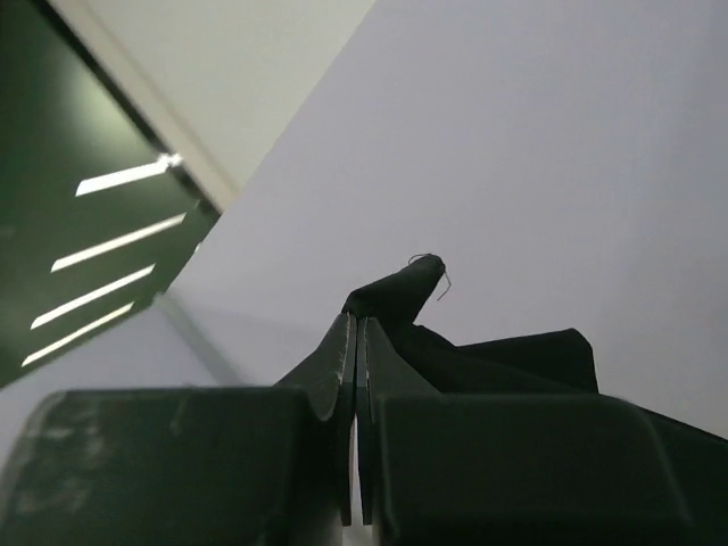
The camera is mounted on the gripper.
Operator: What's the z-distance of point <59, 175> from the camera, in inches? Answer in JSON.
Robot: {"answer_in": 76.4}
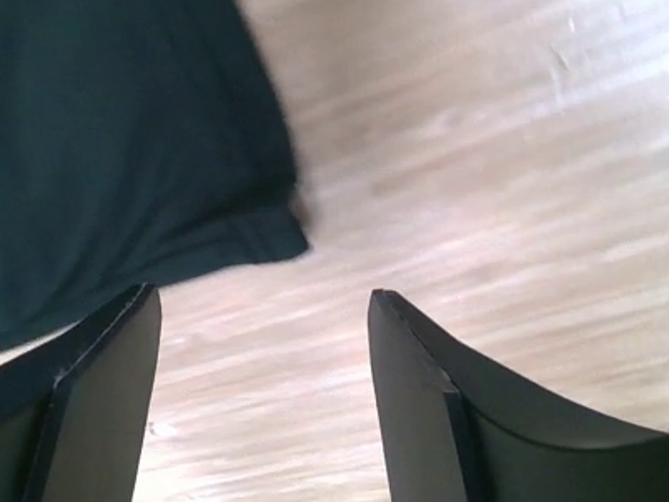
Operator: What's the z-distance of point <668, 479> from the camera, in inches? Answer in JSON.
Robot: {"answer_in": 1.8}
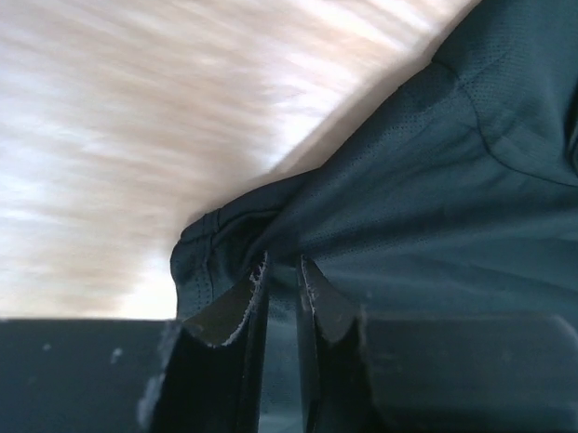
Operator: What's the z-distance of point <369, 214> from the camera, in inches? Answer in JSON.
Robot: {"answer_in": 6.1}
